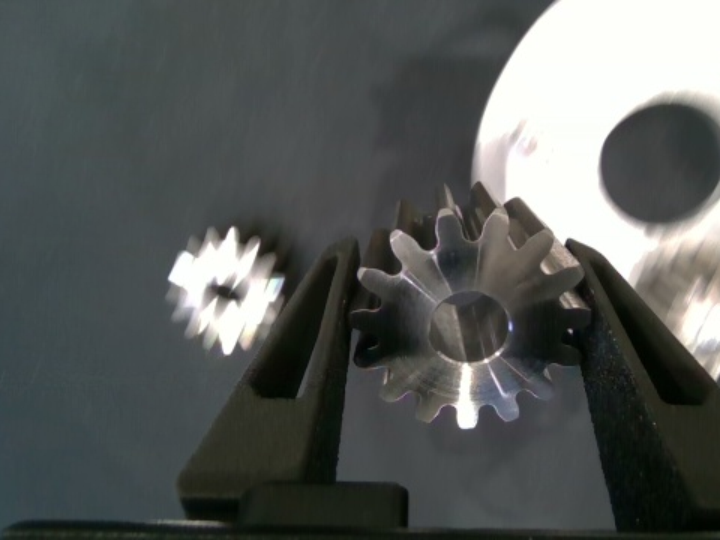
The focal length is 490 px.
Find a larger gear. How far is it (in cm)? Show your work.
Position in the image: (473, 320)
Edge pixels: (452, 406), (486, 220)
Size in the image = √((486 − 452)² + (406 − 220)²) = 189 px
Physical size ≈ 4.1 cm
Distance = focal length × physical size ÷ size in the image = 490 × 4.1 ÷ 189 = 10.6 cm
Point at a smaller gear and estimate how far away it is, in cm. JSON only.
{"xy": [227, 282], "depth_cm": 17.9}
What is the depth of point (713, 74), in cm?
16.6
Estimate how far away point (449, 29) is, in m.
0.17
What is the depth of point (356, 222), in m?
0.20
